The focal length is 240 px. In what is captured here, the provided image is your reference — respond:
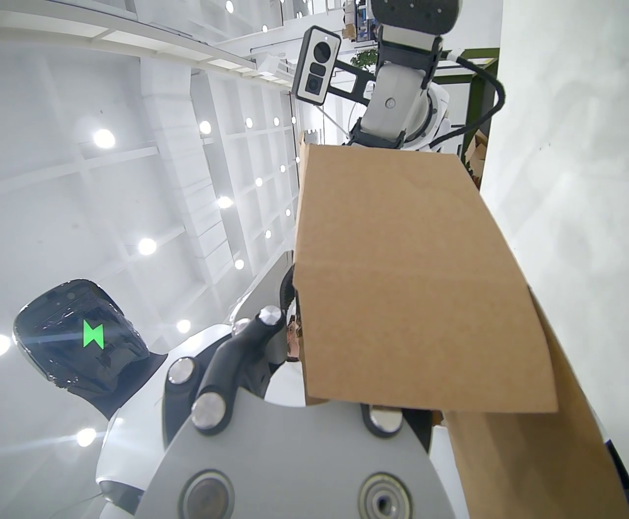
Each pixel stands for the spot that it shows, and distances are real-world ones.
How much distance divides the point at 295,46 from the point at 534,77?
4423 mm

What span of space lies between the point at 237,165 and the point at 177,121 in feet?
4.497

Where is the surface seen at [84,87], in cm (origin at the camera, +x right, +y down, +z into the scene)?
(-326.6, -220.8, 296.0)

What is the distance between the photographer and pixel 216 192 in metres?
4.813

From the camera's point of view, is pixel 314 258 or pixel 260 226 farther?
pixel 260 226

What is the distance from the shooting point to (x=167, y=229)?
399.8cm

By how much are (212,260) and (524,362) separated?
16.170 ft

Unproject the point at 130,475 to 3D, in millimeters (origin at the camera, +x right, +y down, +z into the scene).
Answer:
(-224, 281, 243)

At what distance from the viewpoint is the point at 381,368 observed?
5.8 centimetres

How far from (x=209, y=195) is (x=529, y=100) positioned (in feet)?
15.512

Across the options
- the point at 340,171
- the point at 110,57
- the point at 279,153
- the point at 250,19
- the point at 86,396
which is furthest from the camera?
the point at 279,153

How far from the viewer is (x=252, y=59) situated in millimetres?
4157

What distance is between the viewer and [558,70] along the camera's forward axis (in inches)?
10.67

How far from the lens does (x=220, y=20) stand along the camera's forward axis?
3.861 m

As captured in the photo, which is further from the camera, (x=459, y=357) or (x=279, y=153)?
(x=279, y=153)

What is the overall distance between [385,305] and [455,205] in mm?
55

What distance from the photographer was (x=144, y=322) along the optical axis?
362.5cm

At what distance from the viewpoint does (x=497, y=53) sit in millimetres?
592

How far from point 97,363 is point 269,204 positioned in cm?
580.3

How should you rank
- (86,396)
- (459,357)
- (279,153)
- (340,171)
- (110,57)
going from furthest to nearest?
(279,153) → (110,57) → (86,396) → (340,171) → (459,357)

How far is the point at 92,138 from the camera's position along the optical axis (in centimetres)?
315.0

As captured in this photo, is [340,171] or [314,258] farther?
[340,171]

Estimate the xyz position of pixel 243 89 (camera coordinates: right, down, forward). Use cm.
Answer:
(-147.6, -323.8, 479.1)
